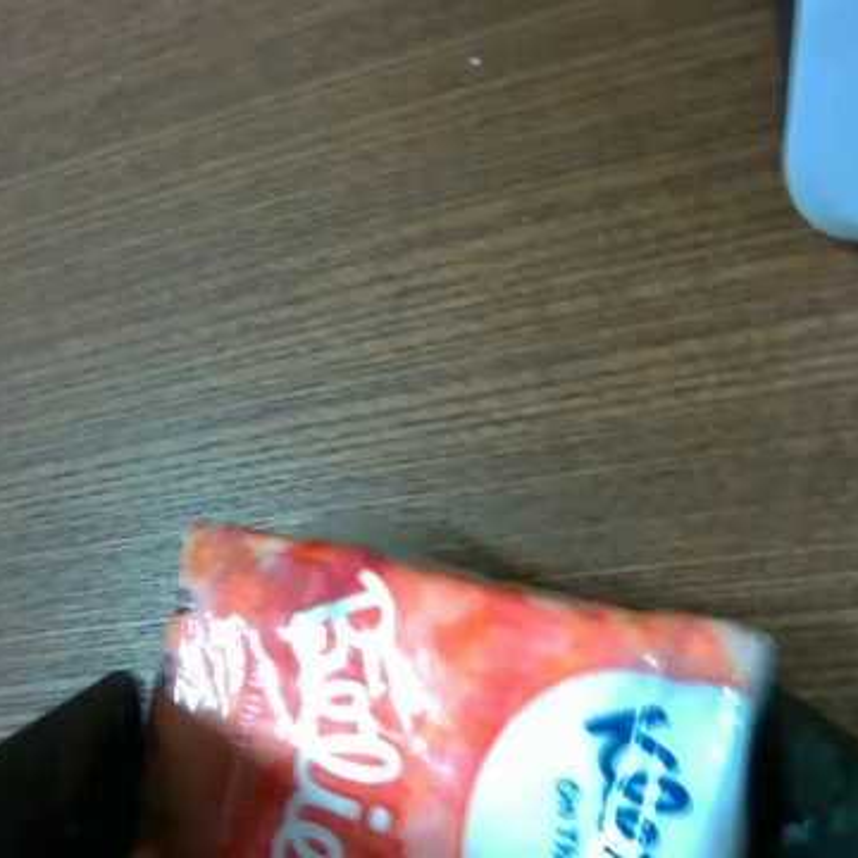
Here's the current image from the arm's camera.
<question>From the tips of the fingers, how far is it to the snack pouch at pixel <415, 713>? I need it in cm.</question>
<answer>roughly 1.8 cm</answer>
